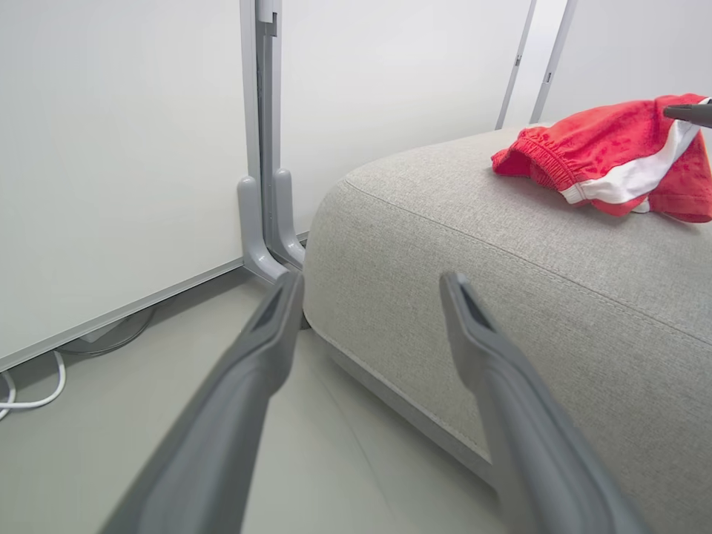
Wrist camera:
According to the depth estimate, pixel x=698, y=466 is 23.2 cm from the camera.
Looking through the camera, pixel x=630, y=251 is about 29.0 cm away.
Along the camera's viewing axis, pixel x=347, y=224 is 41.9 cm out.
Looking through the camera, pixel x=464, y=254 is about 33.1 cm away.
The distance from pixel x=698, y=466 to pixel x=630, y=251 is 16.7 cm.
